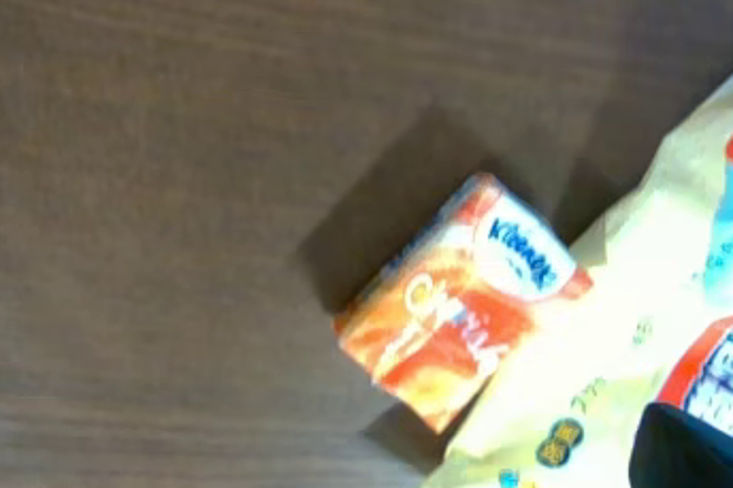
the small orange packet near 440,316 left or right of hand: Right.
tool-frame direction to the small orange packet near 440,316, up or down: Down.
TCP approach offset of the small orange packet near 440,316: 11.7 centimetres.
